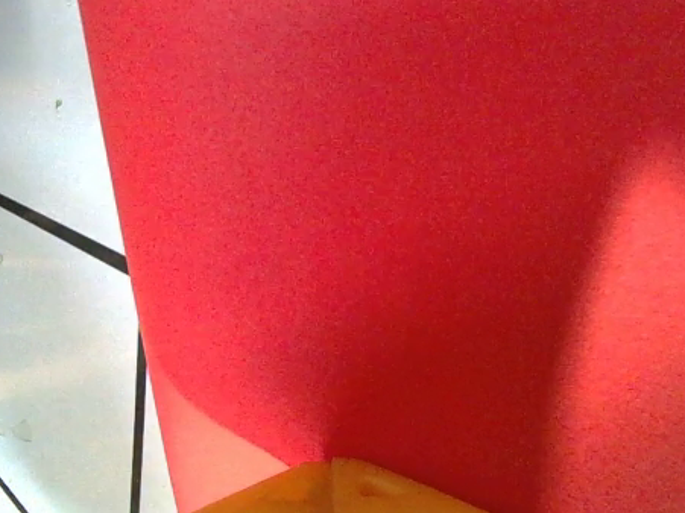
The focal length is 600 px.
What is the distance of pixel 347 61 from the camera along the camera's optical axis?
0.247ft

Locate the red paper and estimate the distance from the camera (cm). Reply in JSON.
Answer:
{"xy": [442, 132], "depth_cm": 6.9}

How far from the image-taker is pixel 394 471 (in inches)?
3.32

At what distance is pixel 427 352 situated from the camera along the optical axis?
7.7 centimetres

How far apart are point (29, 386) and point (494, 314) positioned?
6.07 inches

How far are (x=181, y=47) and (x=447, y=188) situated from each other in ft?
0.17

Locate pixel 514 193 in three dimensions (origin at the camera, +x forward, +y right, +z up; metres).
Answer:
(0.066, 0.018, 0.007)

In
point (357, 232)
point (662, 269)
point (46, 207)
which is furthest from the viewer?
point (46, 207)

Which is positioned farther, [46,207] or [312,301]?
[46,207]

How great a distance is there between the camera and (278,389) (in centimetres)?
9.8

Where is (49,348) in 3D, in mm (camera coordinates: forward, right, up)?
(161, -81, -25)

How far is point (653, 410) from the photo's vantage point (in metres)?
0.06

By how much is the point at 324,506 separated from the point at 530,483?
0.03 m

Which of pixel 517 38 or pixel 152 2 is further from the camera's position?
pixel 152 2

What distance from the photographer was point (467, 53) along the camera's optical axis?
0.07 metres

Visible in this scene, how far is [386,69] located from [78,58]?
9.2 centimetres

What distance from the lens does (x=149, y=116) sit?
106 millimetres

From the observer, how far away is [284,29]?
81 millimetres
